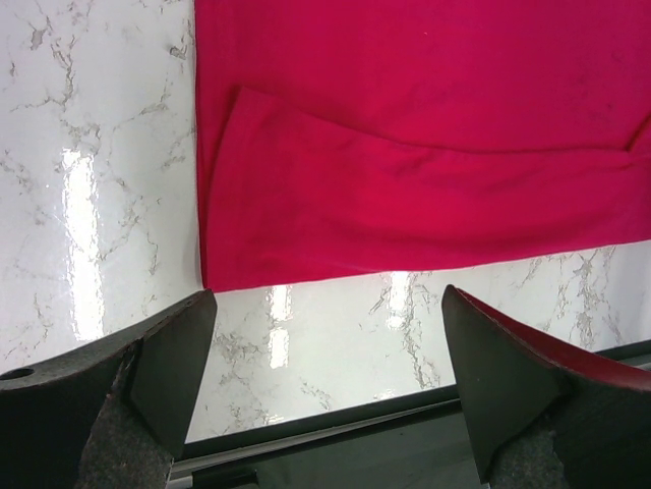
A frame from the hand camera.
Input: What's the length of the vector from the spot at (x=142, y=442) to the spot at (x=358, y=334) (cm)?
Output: Around 27.0 cm, point to point.
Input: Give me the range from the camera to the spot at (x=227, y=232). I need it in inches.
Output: Around 11.0 in.
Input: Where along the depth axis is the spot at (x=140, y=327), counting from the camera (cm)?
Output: Somewhere near 10.3 cm.
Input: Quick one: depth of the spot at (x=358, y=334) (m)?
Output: The depth is 0.350 m.
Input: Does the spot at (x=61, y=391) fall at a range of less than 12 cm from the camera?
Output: yep
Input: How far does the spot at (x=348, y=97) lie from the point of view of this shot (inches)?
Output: About 11.7 in.
